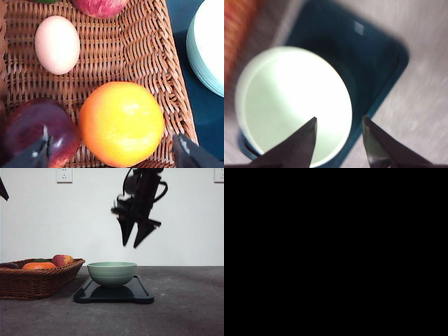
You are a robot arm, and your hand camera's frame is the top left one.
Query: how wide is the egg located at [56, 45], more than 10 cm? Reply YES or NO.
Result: NO
